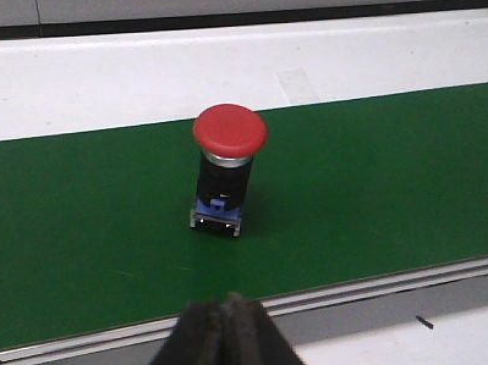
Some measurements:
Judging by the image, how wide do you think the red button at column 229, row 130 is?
The red button at column 229, row 130 has a width of 0.037 m.
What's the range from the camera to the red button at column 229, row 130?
Relative to the camera, the red button at column 229, row 130 sits at a depth of 0.299 m.
